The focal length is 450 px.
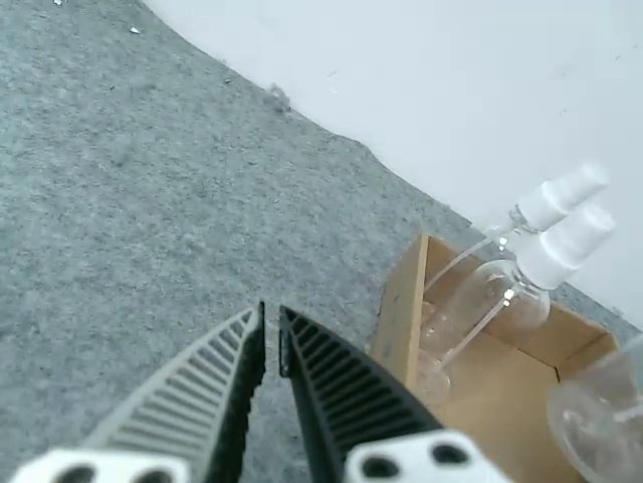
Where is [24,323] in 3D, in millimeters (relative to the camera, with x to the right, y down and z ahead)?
(-131, 33, 202)

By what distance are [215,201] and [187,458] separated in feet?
0.738

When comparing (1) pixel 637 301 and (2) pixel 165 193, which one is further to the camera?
(1) pixel 637 301

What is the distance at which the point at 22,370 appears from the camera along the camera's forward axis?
18.9 cm

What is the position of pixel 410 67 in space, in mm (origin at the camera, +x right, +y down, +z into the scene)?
(89, -175, 443)

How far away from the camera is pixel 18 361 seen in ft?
0.627

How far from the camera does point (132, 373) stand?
0.204 meters

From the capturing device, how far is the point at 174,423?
0.086m

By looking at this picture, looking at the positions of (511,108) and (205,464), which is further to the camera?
(511,108)

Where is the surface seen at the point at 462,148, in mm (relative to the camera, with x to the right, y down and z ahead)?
(146, -101, 462)

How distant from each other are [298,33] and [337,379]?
44.7cm

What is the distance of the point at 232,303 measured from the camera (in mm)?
244

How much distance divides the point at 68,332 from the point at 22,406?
35 millimetres

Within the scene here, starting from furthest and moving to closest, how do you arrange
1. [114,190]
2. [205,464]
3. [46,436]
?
[114,190] > [46,436] > [205,464]

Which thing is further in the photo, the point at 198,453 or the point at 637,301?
the point at 637,301

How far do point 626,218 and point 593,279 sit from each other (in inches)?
3.15

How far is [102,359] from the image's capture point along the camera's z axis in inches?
7.98

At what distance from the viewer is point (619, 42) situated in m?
0.361

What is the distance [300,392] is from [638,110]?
411mm

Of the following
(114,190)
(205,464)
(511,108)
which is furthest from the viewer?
(511,108)

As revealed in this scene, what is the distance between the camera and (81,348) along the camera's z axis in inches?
7.98

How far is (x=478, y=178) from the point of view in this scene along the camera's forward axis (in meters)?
0.471

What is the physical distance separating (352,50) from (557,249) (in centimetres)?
31.5
